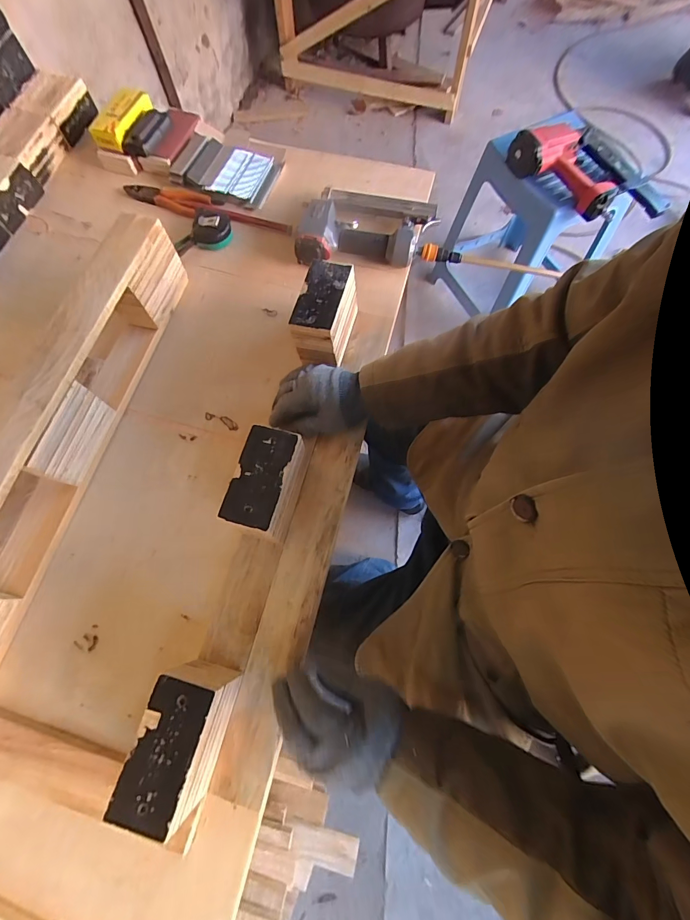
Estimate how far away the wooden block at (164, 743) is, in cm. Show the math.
Edges: (209, 665), (142, 836)
Physical size: about 18.6 cm
Apparent size = sqrt((209 - 142)^2 + (836 - 665)^2) = 184 px
Focal length: about 380 px
Distance = focal length * physical size / apparent size = 380 * 18.6 / 184 = 38.4 cm
